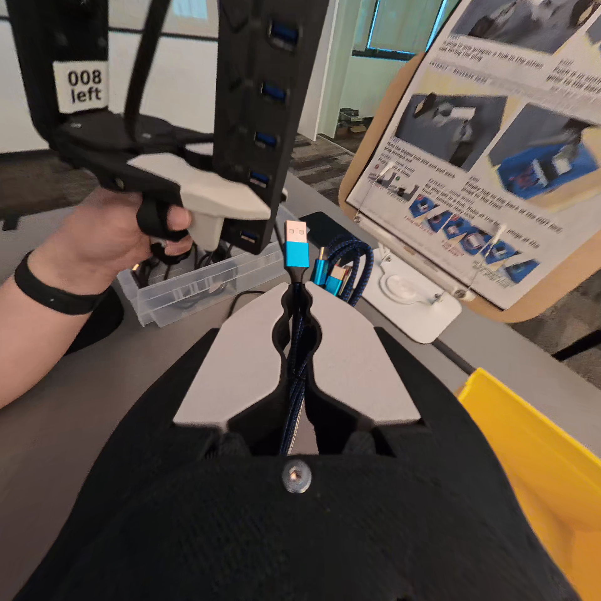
Which is nearer to us in this shot, pixel column 196, row 93 or pixel column 22, row 371? Tell me briefly.
Going with pixel column 22, row 371.
What is the distance between the camera and pixel column 282, row 409? Measure in inches. Tell me briefly.
3.0 inches from the camera.
Q: distance between pixel column 198, row 394 and pixel column 178, row 132? Measure in inches. Tell me briefly.
Close to 8.6 inches.
Which is nearest the camera out of pixel column 164, row 89 and pixel column 178, row 132? Tell me briefly.
Pixel column 178, row 132, I think.
Please report the distance between the lens and pixel column 370, row 466. Measure in inches. Answer in a sentence.
I'd estimate 2.0 inches.
What is the distance between the camera and pixel column 198, row 394? Measure in inches. Answer in a sentence.
It's 2.8 inches away.
Length of the straight line joining pixel column 282, row 409 and pixel column 196, row 93? Measure in inches. Tell me briefly.
126.2 inches
Pixel column 22, row 371 to pixel column 370, row 466, how far? Measure in inches. Answer in a sentence.
My estimate is 14.3 inches.
